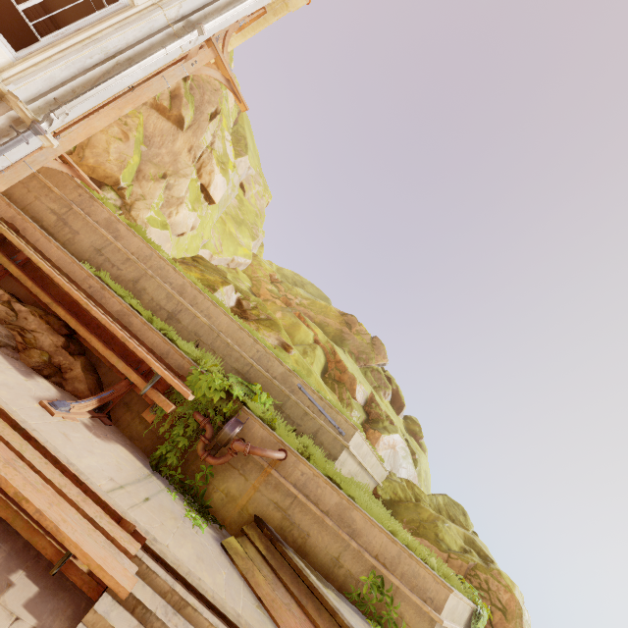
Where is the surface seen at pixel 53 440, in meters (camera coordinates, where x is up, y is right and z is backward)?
(-1.79, -3.69, -4.45)

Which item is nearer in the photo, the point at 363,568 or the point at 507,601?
the point at 363,568

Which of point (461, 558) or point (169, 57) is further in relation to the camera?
point (461, 558)

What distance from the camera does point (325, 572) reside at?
6.15 metres

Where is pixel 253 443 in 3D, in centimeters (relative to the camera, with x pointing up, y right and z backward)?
(-277, -130, -675)

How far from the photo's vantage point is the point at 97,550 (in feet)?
11.0

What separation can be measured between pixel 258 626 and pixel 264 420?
3546 mm

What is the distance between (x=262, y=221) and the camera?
22.4 metres

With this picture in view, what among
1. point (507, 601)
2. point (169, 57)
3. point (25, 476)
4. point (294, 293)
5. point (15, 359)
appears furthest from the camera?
point (294, 293)

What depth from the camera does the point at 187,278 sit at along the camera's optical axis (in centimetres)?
941

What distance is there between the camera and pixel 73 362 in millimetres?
6398

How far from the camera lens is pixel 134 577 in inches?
134

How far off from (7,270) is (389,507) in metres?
13.5

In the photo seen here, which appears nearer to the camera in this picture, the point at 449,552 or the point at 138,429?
the point at 138,429

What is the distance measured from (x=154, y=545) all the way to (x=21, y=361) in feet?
14.4

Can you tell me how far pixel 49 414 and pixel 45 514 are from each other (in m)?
2.29

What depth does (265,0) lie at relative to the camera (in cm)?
891

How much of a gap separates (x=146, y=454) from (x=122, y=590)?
359cm

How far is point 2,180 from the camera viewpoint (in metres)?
6.72

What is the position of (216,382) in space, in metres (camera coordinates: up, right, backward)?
(-1.49, -2.13, -6.86)

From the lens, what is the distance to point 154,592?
375 centimetres

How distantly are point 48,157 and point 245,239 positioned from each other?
13215 mm

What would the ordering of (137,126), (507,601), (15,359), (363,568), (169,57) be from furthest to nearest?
(137,126) > (507,601) > (169,57) > (363,568) > (15,359)
